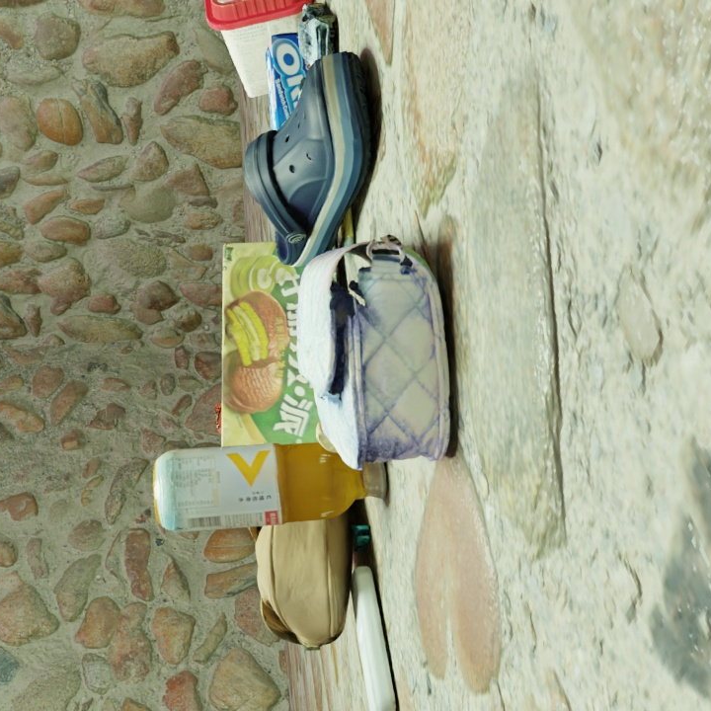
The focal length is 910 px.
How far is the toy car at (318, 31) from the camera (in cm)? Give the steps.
Opposite edges: (309, 3), (309, 67)
Actual span ≈ 6.1 cm
Apparent span = 67 − 3 = 64 px
Depth = focal length × actual span ÷ apparent span = 910 × 6.1 ÷ 64 = 86.7 cm
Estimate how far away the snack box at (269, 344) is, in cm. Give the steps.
Opposite edges: (265, 241), (270, 443)
Actual span ≈ 19.7 cm
Apparent span = √((270 − 265)² + (443 − 241)²) = 202 px
Depth = focal length × actual span ÷ apparent span = 910 × 19.7 ÷ 202 = 88.7 cm
